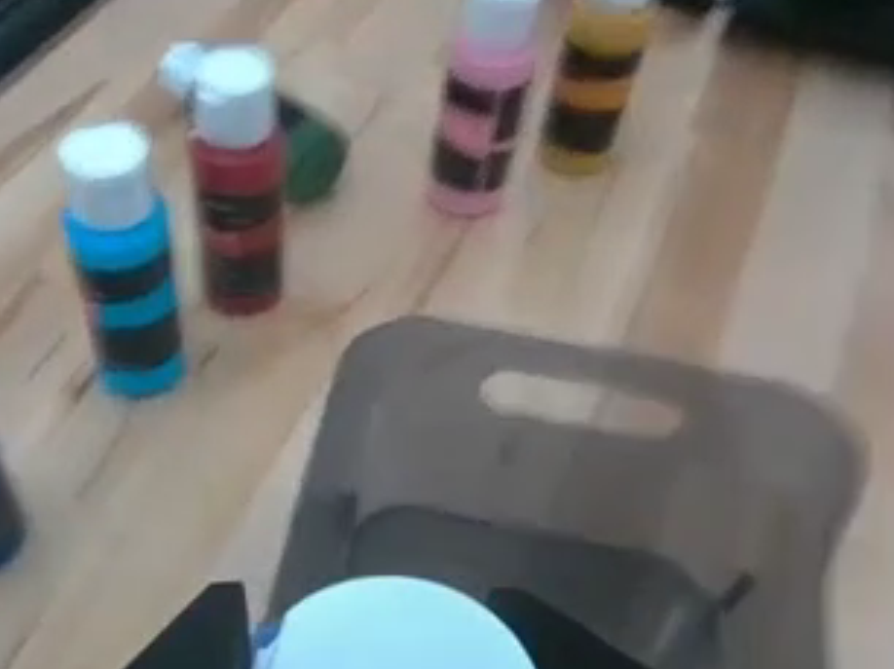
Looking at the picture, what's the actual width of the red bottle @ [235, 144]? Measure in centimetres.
2.9

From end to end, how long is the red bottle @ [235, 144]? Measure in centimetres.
9.9

